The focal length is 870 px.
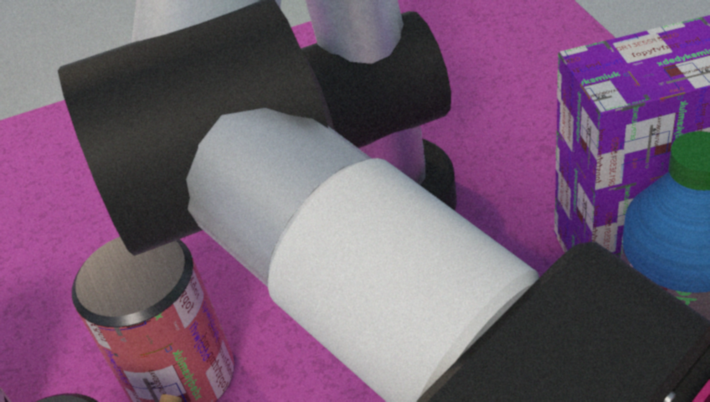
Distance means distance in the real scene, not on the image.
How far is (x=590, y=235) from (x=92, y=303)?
12.07 inches

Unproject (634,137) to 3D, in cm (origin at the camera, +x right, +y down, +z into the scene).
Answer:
(15.9, -3.6, 49.7)

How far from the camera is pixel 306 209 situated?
0.279 meters

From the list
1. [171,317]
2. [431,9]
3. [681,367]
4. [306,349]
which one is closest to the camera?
[681,367]

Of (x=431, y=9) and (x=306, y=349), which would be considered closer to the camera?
(x=306, y=349)

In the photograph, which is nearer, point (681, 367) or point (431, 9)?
point (681, 367)

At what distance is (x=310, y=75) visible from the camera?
1.011 ft

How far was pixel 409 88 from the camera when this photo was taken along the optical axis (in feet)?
1.854

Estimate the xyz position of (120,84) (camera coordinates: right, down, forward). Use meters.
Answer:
(-0.081, -0.040, 0.302)

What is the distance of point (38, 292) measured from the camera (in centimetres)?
67.0

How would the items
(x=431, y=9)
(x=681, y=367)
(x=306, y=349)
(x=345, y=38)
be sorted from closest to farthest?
(x=681, y=367)
(x=345, y=38)
(x=306, y=349)
(x=431, y=9)

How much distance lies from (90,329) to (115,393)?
0.099 m

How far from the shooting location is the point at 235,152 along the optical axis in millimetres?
296

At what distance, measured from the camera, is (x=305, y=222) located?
0.912ft

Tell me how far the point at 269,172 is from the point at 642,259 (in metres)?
0.252

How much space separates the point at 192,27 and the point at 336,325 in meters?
0.125

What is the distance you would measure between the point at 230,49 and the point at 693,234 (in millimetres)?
263

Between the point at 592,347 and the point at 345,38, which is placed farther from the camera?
the point at 345,38

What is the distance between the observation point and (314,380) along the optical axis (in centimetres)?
57.6

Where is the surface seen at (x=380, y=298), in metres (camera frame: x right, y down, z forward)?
(0.008, 0.030, 0.264)

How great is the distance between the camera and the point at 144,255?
1.723 ft

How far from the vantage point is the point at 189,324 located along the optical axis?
51.9 cm
